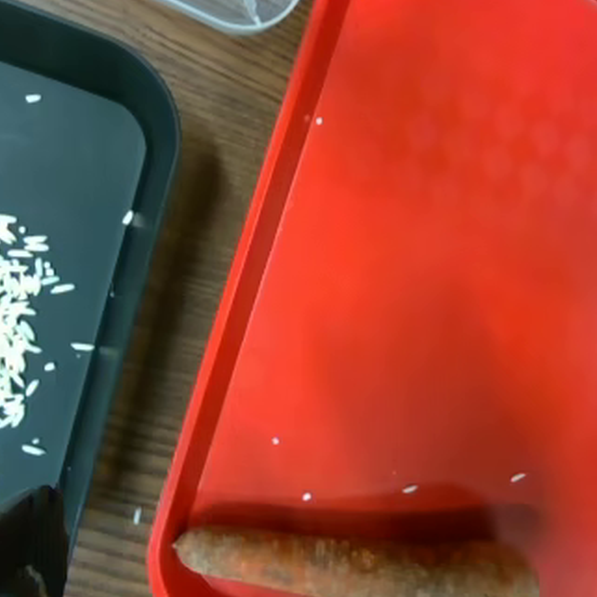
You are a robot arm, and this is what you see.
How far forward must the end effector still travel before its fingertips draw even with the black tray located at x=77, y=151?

12.4 centimeters ahead.

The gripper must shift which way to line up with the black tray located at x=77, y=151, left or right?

Confirmed: left.

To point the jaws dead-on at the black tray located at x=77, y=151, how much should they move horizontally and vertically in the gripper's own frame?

You'd move 9.1 centimeters to the left and 3.1 centimeters up.

